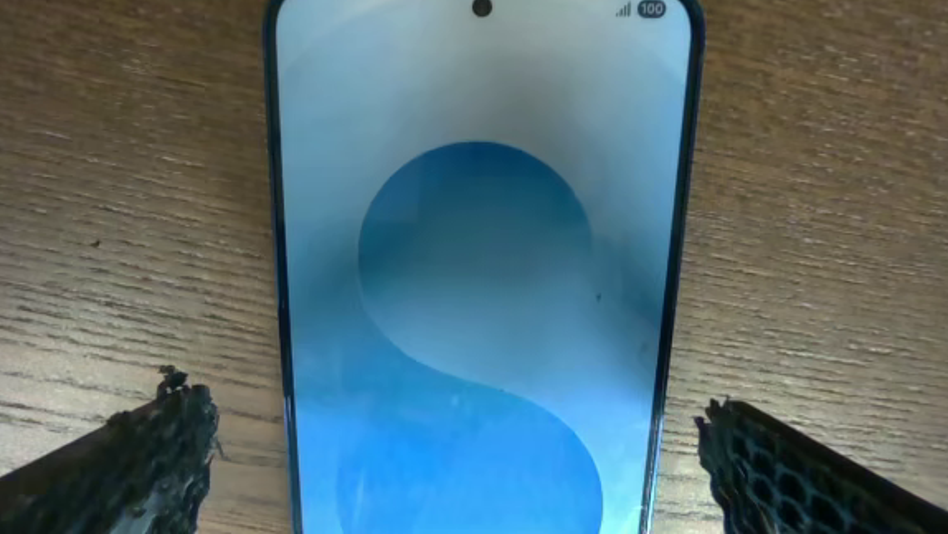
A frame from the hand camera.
Question: Looking down the gripper's axis, how far ahead of the tips is the phone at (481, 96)?
a) 0.03 m
b) 0.05 m
Answer: a

Question: Find the gripper displacement, left-right and up-down in the camera view, that aligns it with the phone.
a) right 0.00 m, up 0.05 m
b) right 0.00 m, down 0.05 m
Answer: a

